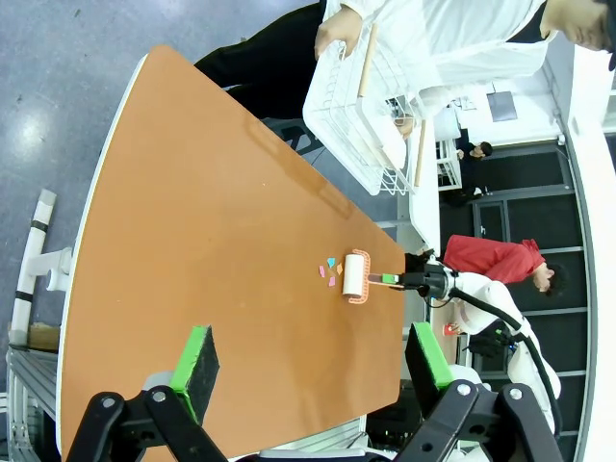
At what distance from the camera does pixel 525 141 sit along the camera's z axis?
4125 millimetres

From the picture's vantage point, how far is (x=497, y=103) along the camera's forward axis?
4042mm

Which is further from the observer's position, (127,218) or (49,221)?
(49,221)

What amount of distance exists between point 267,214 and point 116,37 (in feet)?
4.222

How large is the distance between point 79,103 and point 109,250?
1113mm

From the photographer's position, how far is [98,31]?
1123mm

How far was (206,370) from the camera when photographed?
0.128m

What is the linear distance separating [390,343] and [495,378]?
3.218m

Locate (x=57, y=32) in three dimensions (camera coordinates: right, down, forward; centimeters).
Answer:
(-100.0, -81.5, 95.5)

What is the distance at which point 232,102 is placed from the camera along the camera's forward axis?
56.7 cm

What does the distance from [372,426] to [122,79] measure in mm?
2498

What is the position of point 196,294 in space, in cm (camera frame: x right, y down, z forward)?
(-15.6, 8.2, 47.1)

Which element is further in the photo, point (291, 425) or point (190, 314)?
point (291, 425)

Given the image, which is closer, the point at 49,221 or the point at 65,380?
the point at 65,380

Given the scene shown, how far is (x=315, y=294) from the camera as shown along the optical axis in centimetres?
74.6

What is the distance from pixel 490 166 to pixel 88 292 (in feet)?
16.870

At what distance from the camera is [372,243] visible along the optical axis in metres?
1.053

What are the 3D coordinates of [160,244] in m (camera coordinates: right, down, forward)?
(-0.191, 0.011, 0.425)

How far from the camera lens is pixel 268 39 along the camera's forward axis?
0.895m

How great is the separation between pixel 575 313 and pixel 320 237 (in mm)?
4189

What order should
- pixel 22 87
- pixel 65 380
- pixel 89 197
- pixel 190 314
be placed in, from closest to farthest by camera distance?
pixel 65 380 → pixel 89 197 → pixel 190 314 → pixel 22 87

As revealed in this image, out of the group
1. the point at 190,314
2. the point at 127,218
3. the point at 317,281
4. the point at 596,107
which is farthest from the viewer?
the point at 596,107

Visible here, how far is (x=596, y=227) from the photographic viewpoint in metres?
3.124
